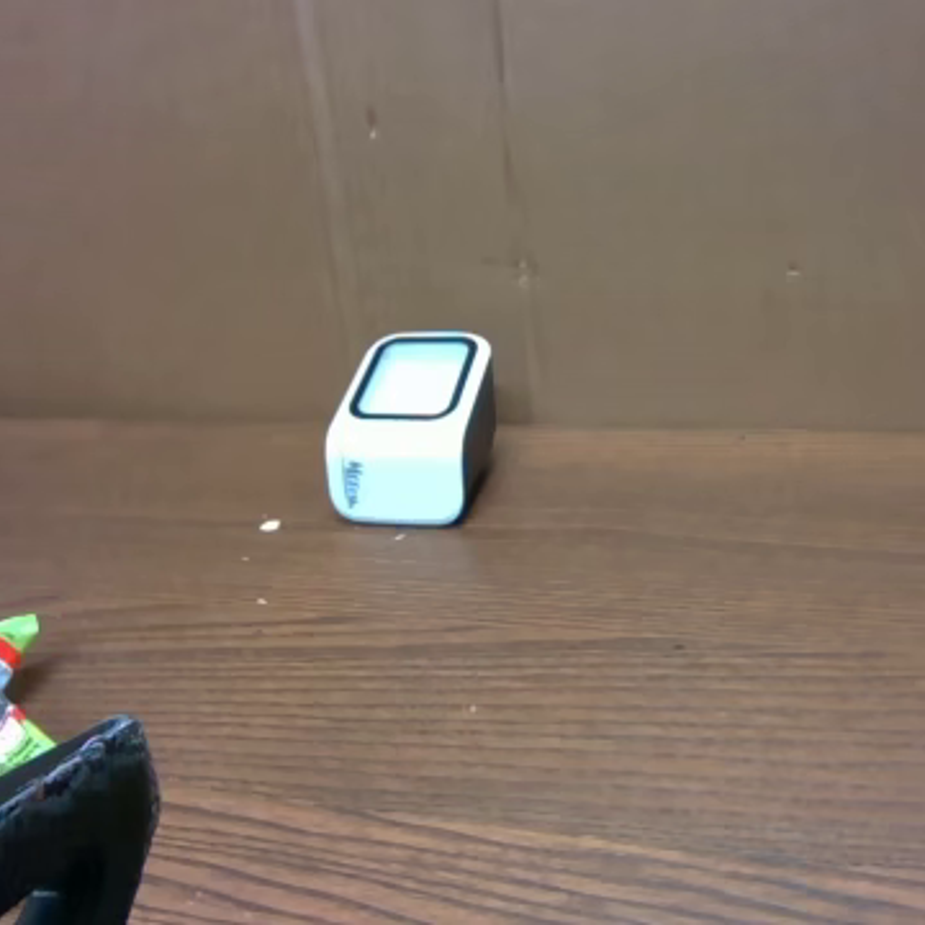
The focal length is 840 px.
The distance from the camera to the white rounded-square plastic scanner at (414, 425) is 52 cm.
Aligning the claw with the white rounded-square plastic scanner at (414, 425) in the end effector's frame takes 9 cm to the left and 13 cm down.
